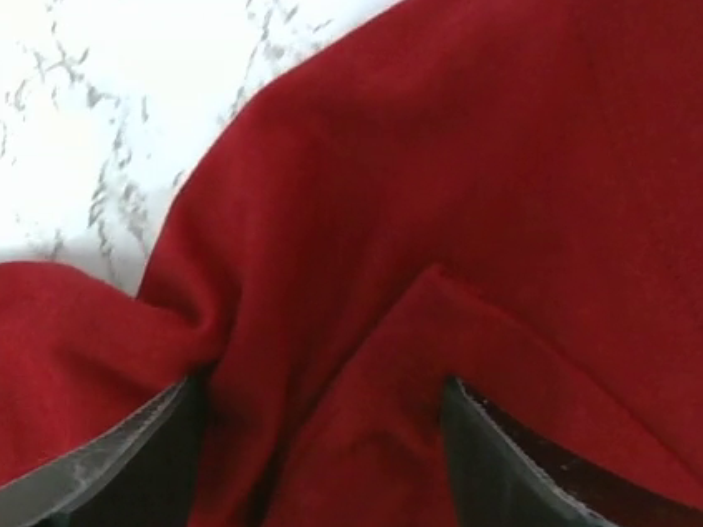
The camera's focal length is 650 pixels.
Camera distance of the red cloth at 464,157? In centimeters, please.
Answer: roughly 14.3 centimeters
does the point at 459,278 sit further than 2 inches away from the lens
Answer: yes
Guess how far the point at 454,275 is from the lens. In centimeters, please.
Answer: roughly 14.5 centimeters
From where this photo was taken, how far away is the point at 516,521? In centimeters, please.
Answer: roughly 9.1 centimeters
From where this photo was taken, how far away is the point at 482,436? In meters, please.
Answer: roughly 0.111 meters
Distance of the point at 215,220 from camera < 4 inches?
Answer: no
